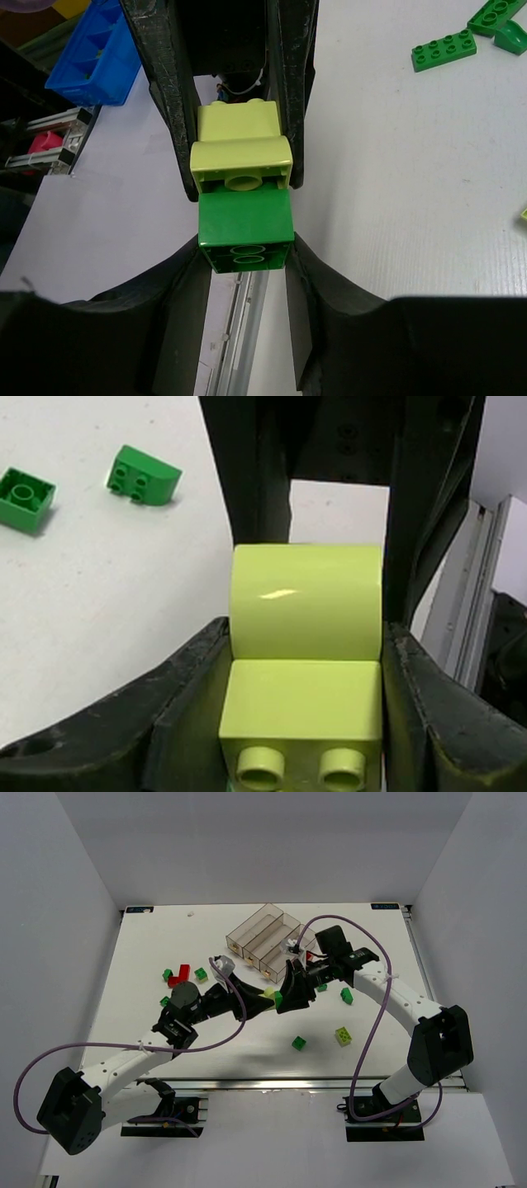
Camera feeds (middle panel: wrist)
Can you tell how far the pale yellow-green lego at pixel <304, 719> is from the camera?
12.1 cm.
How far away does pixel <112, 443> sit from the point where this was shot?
52.4 cm.
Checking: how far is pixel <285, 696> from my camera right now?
12.5 cm.
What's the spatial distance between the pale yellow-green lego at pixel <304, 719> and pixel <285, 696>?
0.6 cm.
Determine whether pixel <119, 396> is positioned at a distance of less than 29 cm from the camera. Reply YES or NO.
NO.
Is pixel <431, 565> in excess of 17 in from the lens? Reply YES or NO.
NO.
